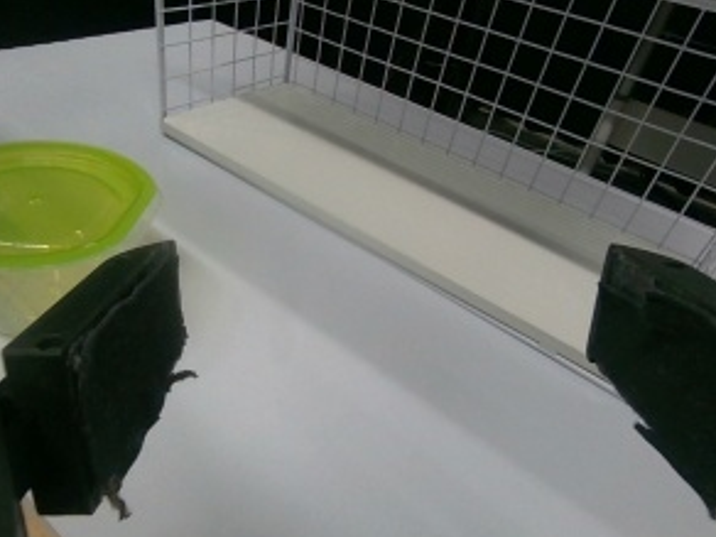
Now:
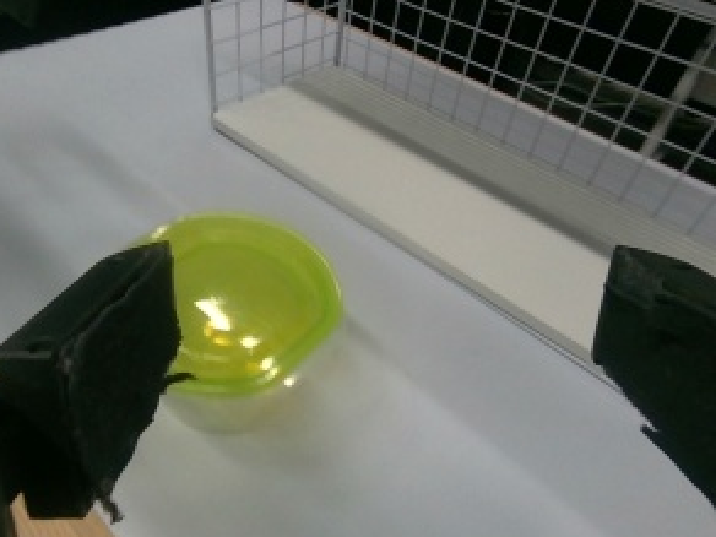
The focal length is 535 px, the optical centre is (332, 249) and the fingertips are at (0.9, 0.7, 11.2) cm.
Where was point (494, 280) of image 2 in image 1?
[451, 271]
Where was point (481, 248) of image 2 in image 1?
[436, 242]
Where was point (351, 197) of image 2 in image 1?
[306, 196]
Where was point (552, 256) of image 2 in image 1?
[503, 249]
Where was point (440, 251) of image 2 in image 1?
[396, 245]
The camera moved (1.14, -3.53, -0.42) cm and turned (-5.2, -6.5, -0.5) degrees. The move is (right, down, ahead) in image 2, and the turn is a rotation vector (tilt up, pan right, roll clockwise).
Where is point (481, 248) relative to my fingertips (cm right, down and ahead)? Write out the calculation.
In image 1: (436, 242)
Lens distortion: small
With the camera's turn undone = (436, 242) rotated by (5.2, 6.5, 0.5) degrees = (502, 193)
Disparity in y = 193 − 248 = -55 px
Pixels from centre = 193 − 249 = -56 px
Depth = (focal length × move down − pixels from centre × move ahead) / disparity = (535 × (-3.53) − (-56) × (-0.42)) / (-55) = (-1888.55 − 23.52) / (-55) = -1912.07 / (-55) = 34.8 cm
Right of the camera = (x − centre x) × depth / focal length = (481 − 332) × 34.8 / 535 = 9.7 cm
Down from the camera = (y − centre y) × depth / focal length = (248 − 249) × 34.8 / 535 = -0.1 cm
Offset = (right, down, depth) − fingertips = (9.7, -0.1, 34.8) − (0.9, 0.7, 11.2) = (8.8, -0.8, 23.6) cm
Between the fingers? no
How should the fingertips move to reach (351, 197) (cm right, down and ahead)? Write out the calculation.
In image 1: (306, 196)
Lens distortion: small
With the camera's turn undone = (306, 196) rotated by (5.2, 6.5, 0.5) degrees = (368, 146)
Disparity in y = 146 − 197 = -51 px
Pixels from centre = 146 − 249 = -103 px
Depth = (focal length × move down − pixels from centre × move ahead) / disparity = (535 × (-3.53) − (-103) × (-0.42)) / (-51) = (-1888.55 − 43.26) / (-51) = -1931.81 / (-51) = 37.9 cm
Right of the camera = (x − centre x) × depth / focal length = (351 − 332) × 37.9 / 535 = 1.3 cm
Down from the camera = (y − centre y) × depth / focal length = (197 − 249) × 37.9 / 535 = -3.7 cm
Offset = (right, down, depth) − fingertips = (1.3, -3.7, 37.9) − (0.9, 0.7, 11.2) = (0.4, -4.4, 26.7) cm
Between the fingers? no
